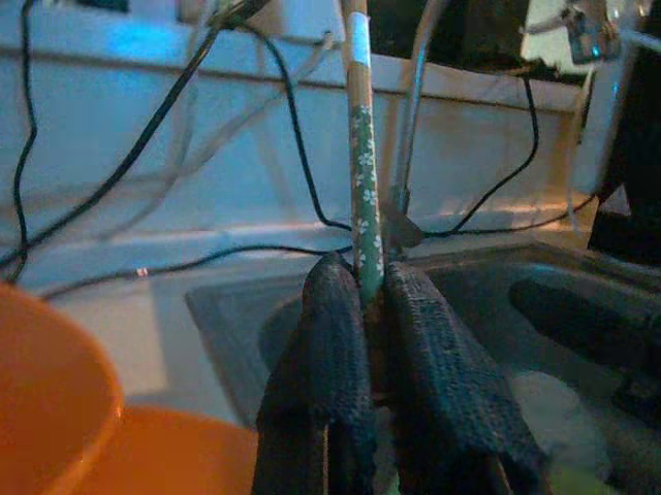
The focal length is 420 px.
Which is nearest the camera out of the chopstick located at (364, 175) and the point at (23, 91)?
the chopstick located at (364, 175)
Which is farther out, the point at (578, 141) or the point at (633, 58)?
the point at (578, 141)
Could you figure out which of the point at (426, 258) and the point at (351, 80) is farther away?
the point at (426, 258)
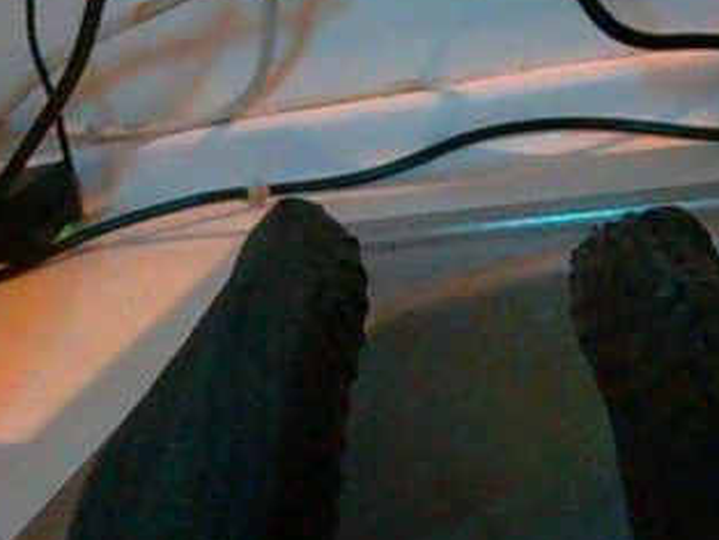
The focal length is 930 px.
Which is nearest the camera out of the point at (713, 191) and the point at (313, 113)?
the point at (713, 191)
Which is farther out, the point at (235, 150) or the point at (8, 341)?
the point at (235, 150)
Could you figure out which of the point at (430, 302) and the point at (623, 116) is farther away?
the point at (623, 116)
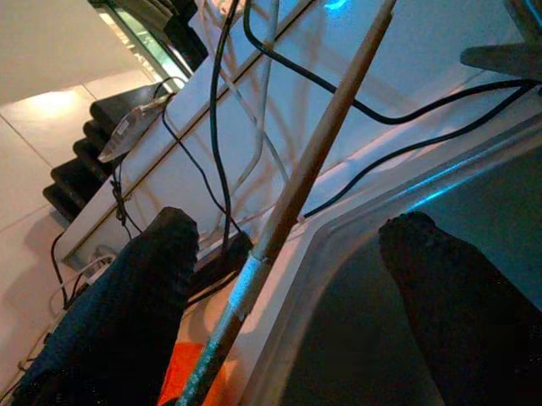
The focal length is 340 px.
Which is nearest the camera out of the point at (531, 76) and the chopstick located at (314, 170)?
the chopstick located at (314, 170)
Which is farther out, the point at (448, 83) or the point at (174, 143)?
the point at (174, 143)
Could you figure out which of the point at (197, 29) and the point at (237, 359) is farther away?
the point at (197, 29)
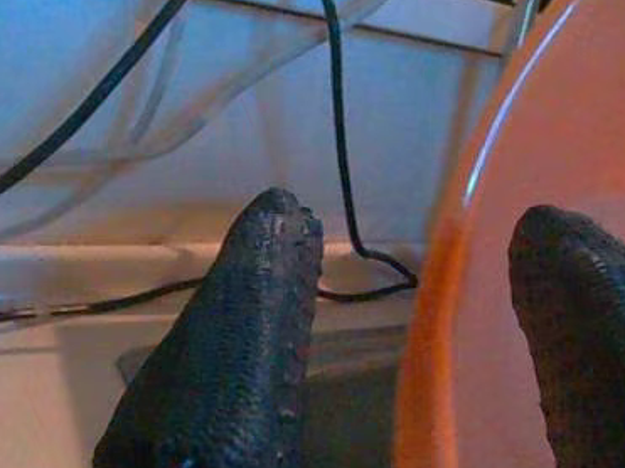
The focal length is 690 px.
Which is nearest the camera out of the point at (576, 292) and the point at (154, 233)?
the point at (576, 292)
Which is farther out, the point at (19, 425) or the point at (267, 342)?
the point at (19, 425)
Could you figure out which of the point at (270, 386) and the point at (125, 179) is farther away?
the point at (125, 179)
